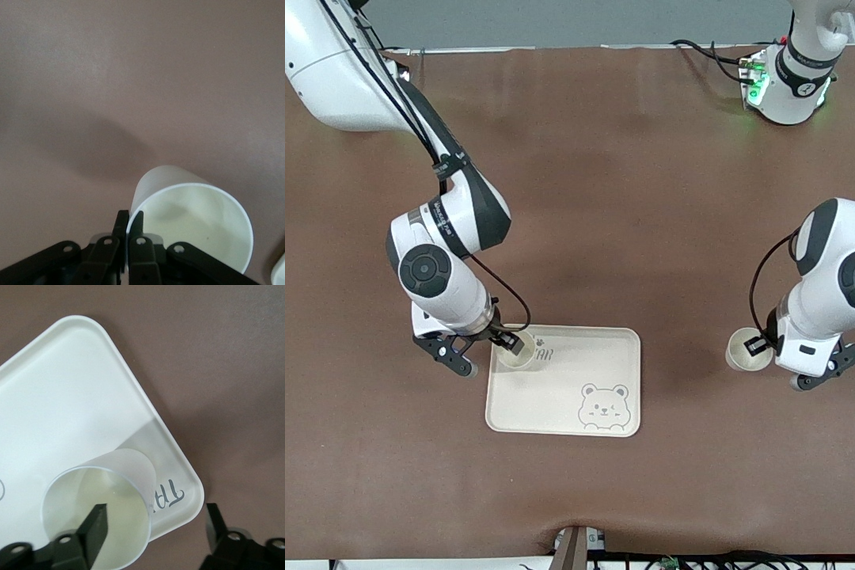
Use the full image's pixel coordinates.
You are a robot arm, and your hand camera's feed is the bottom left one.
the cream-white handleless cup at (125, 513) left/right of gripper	left
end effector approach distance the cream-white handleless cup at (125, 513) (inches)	1.9
